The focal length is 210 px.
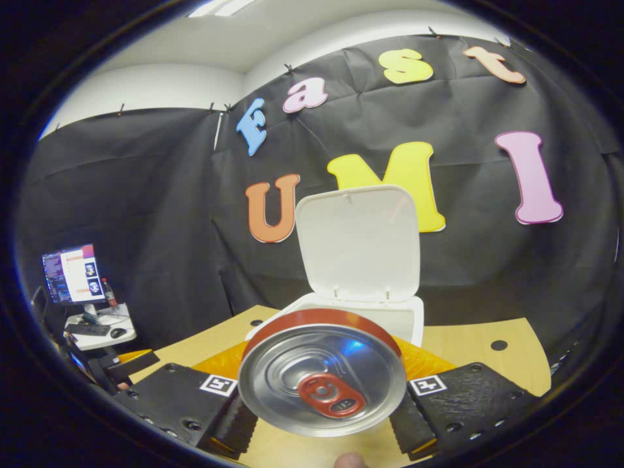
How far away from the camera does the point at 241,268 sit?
1.014 metres

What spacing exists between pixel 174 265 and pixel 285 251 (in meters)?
0.635

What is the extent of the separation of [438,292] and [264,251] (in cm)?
71.2

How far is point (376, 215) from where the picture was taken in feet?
0.889

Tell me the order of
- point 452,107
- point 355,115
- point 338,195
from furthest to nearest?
point 355,115 > point 452,107 > point 338,195

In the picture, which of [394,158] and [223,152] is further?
[223,152]

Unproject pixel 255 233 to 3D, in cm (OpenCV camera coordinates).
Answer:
(-26.3, -0.3, 93.8)

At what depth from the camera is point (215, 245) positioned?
1.107 metres

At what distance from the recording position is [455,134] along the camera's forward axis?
42.8 cm

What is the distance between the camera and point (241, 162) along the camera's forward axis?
0.986 metres

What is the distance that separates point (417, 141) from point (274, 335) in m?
0.650

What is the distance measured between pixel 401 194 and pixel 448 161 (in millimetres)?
382

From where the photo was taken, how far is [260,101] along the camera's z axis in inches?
35.41

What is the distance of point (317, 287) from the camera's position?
0.344 m

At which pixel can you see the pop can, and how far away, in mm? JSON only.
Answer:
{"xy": [320, 380], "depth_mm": 67}

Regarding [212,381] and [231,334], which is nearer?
[212,381]

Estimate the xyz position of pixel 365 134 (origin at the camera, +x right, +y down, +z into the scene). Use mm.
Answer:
(171, -380, 603)

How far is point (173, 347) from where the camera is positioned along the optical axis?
1.777 feet
